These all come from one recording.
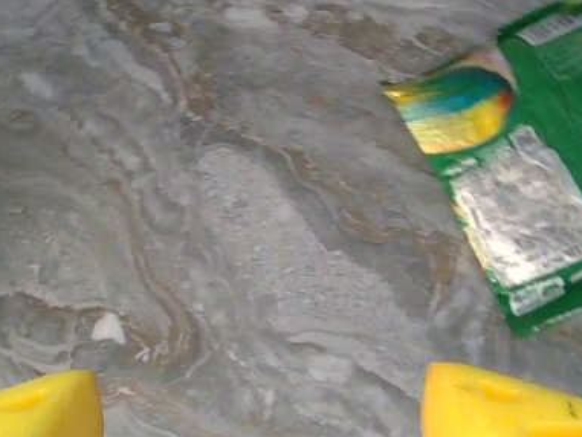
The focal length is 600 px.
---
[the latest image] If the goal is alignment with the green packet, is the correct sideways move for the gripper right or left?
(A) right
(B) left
(A)
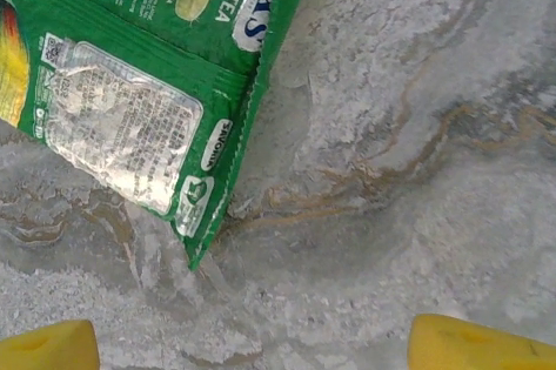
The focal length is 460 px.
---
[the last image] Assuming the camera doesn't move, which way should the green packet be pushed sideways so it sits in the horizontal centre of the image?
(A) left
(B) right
(B)
